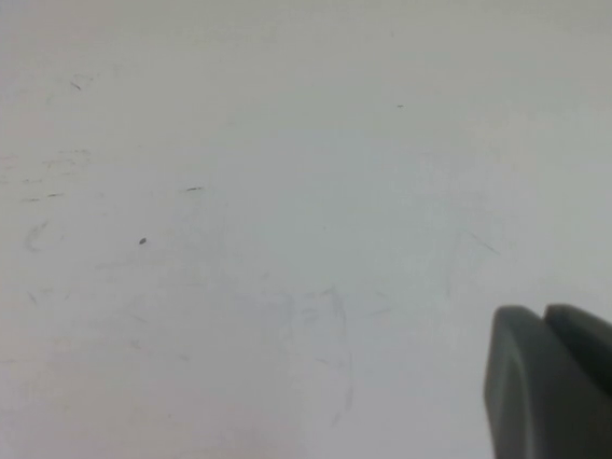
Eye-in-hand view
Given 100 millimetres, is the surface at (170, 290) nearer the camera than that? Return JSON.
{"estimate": false}

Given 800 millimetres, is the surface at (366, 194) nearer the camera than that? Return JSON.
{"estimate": true}

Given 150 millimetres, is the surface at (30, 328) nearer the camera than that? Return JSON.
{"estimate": false}

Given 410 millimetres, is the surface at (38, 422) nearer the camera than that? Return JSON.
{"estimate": true}

